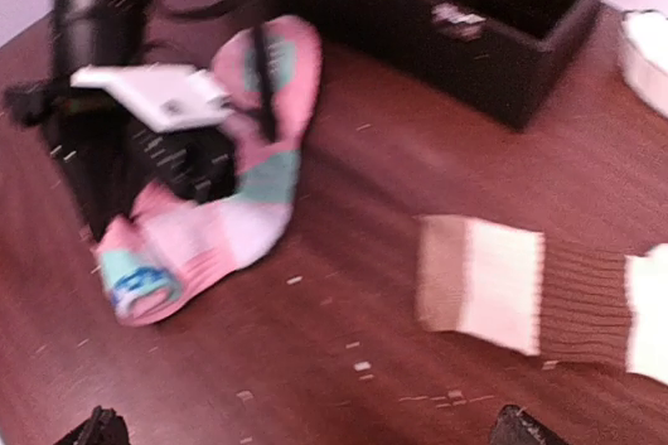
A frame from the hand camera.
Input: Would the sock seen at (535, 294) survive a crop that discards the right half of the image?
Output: No
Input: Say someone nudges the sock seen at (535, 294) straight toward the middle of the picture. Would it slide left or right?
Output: Left
